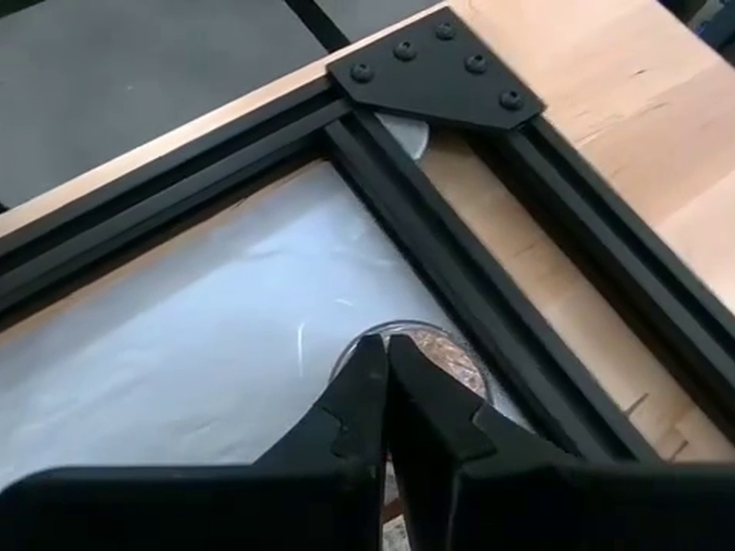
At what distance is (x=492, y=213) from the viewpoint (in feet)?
0.629

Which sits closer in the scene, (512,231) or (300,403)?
(300,403)

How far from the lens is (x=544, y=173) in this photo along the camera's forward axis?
18.6cm

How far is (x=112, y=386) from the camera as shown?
0.160 m

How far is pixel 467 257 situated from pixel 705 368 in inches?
3.33

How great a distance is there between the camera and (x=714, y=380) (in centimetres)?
16.7

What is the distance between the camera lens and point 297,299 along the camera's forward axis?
0.578 ft

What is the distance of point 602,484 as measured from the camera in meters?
0.036

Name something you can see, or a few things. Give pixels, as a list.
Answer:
- jar (432, 357)

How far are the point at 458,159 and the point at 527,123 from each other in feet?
0.095

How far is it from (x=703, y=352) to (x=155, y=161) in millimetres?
199

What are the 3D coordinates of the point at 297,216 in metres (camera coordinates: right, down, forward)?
(-0.026, -0.022, 0.187)

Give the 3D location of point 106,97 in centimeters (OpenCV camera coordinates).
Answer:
(-62.7, -42.8, 115.6)

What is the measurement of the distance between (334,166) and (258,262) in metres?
0.049

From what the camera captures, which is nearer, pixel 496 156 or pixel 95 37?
pixel 496 156

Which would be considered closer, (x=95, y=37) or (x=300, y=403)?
(x=300, y=403)

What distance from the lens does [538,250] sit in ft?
0.615

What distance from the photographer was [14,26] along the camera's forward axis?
120.9 centimetres
